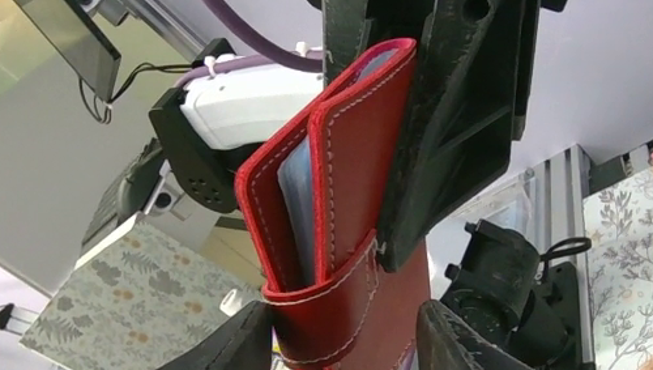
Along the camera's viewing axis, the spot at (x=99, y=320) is 2064 mm out.
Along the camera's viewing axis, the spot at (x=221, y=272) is 2464 mm out.
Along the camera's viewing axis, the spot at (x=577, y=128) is 721 mm out.
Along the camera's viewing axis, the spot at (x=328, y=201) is 131 mm out.
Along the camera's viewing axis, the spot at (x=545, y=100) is 710 mm out.
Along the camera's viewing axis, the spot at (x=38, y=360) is 2815 mm out.
